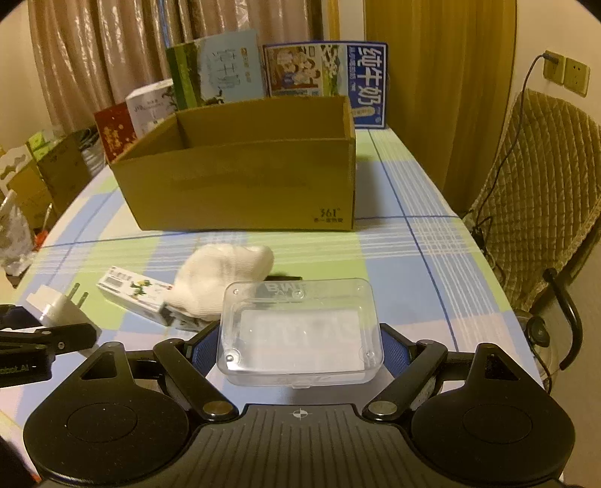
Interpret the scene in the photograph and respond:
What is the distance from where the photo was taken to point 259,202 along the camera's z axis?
0.348m

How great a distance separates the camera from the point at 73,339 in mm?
141

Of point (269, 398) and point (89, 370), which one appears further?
point (269, 398)

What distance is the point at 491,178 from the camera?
2.358 feet

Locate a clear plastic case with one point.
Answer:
(301, 330)

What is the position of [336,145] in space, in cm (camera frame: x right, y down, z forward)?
(4.0, -12.2, 28.1)

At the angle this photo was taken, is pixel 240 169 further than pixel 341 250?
No

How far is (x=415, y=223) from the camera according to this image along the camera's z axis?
374 millimetres

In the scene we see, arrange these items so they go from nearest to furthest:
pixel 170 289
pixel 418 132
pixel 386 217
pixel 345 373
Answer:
1. pixel 345 373
2. pixel 170 289
3. pixel 386 217
4. pixel 418 132

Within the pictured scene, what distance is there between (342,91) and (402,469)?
2.250 feet

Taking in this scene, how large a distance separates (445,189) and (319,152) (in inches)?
30.48

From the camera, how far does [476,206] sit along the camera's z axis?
0.807 m

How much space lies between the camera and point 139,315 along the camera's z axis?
29.5 centimetres

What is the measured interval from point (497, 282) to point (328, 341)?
28.6cm

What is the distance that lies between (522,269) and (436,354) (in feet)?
2.599

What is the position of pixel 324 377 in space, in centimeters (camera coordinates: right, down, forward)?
(1.0, 4.8, 10.9)

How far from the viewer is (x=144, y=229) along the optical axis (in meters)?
0.410

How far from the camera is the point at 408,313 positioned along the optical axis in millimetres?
274
